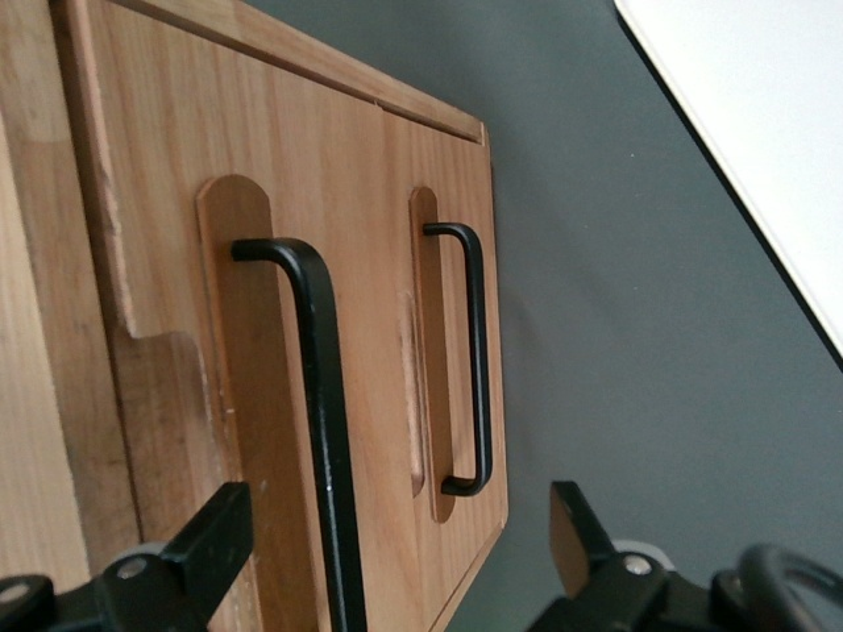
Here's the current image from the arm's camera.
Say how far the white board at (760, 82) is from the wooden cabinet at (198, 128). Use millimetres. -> 337
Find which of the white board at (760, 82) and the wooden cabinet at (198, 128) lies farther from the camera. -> white board
